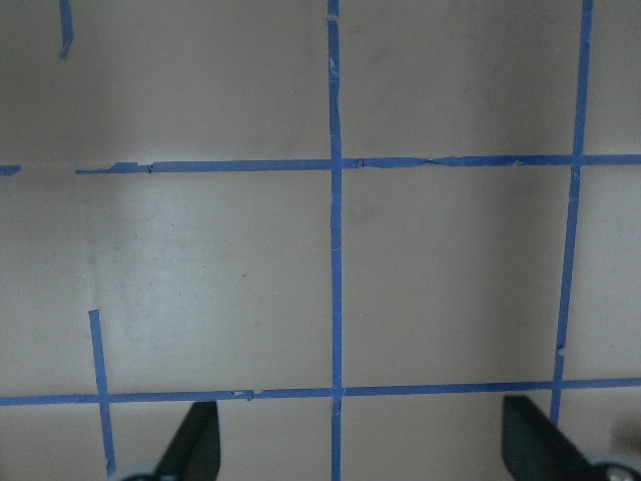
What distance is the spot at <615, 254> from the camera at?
48.0 cm.

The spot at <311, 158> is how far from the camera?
45.1 cm.

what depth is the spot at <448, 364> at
49.6 cm.

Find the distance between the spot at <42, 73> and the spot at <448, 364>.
49.2 cm.

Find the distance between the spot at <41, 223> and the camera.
45.2 cm.

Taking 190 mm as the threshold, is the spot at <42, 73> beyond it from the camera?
Yes.

